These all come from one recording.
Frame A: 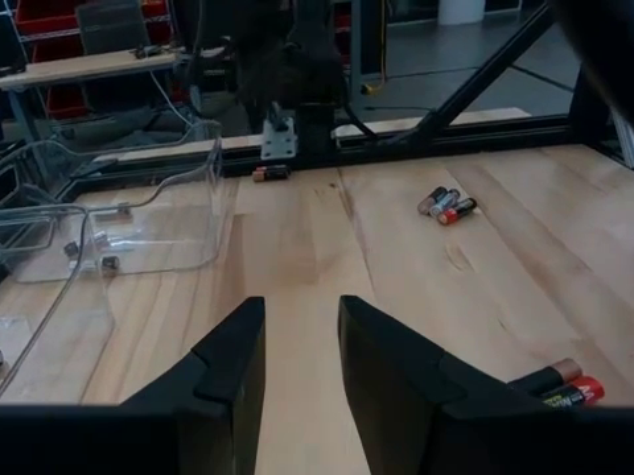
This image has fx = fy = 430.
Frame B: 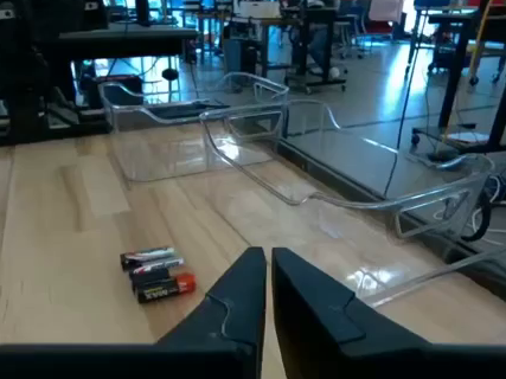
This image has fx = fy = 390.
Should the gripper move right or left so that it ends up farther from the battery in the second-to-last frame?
left
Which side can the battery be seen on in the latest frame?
left
